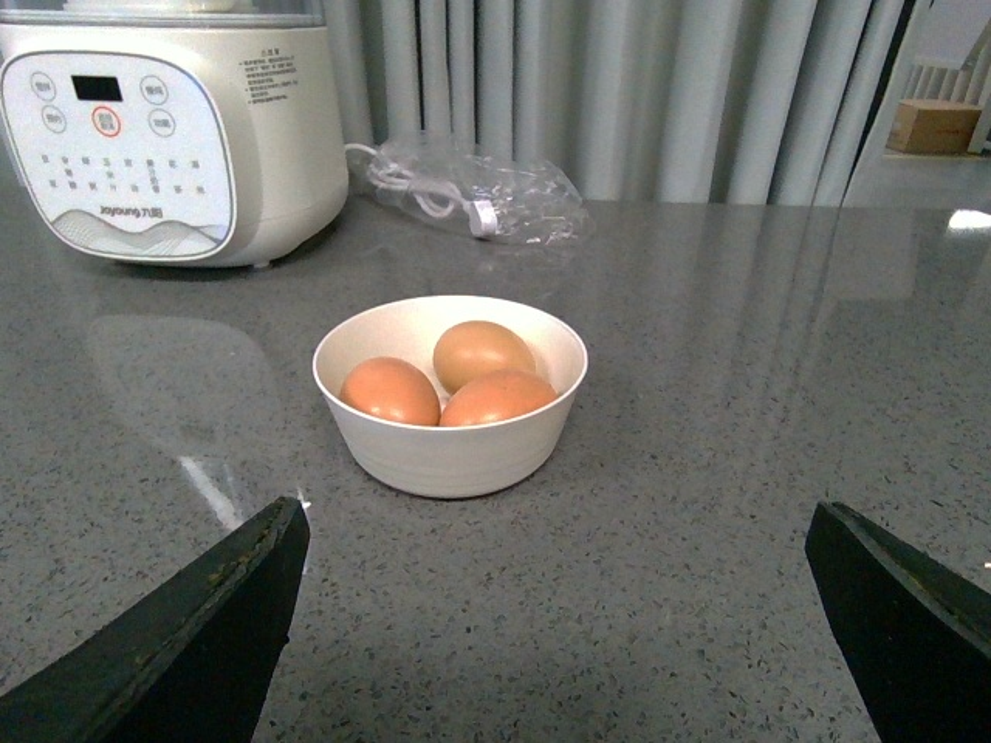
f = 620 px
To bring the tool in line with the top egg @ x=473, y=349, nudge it left.
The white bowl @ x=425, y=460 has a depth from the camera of 23.1cm.
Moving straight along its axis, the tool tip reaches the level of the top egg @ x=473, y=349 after 17.8cm.
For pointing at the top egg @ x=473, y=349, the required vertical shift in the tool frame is down.
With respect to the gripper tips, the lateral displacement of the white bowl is 3.5cm to the left.
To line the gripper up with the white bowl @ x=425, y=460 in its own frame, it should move 3.5cm to the left and 7.3cm down.
